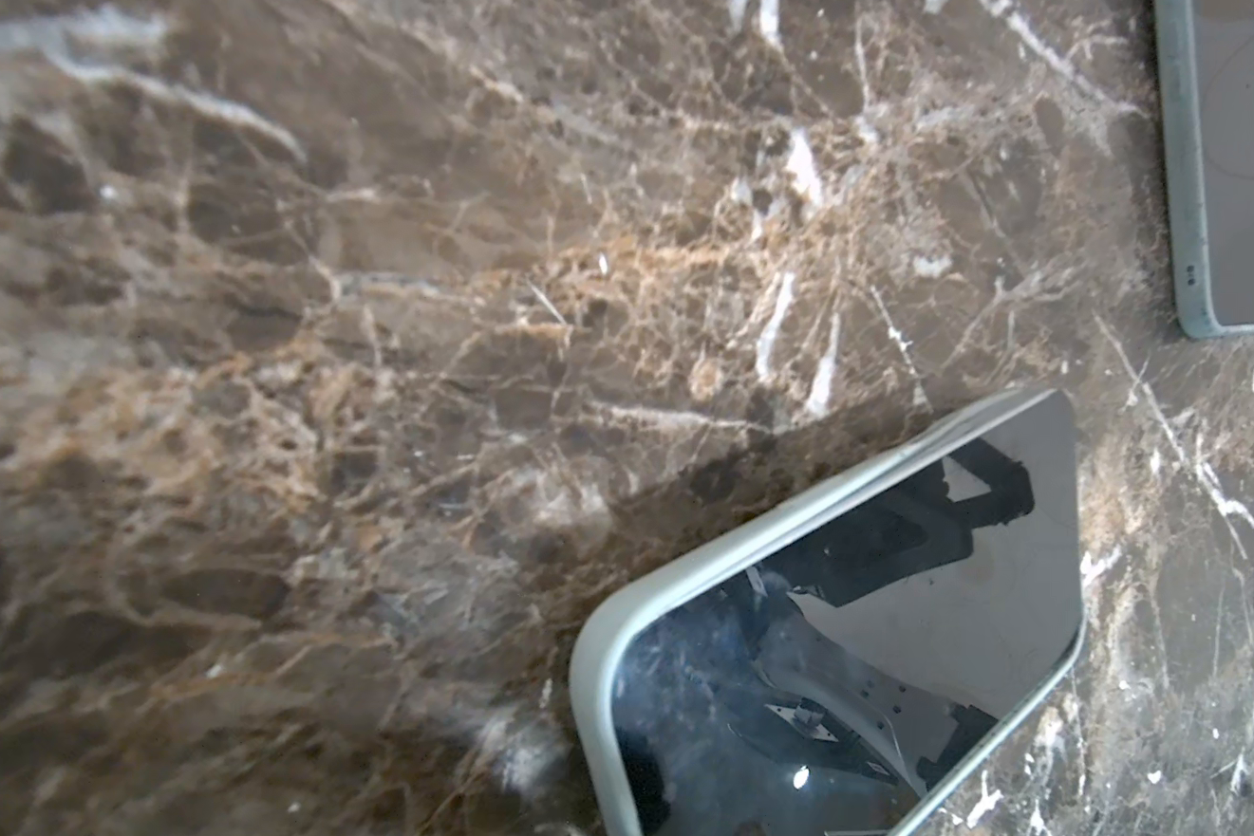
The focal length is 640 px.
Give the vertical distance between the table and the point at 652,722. About 1.6 cm.
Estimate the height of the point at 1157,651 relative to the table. About 0.0 cm.
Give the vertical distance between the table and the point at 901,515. About 1.6 cm.
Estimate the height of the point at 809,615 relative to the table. About 1.6 cm.
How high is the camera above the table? About 10.0 cm.
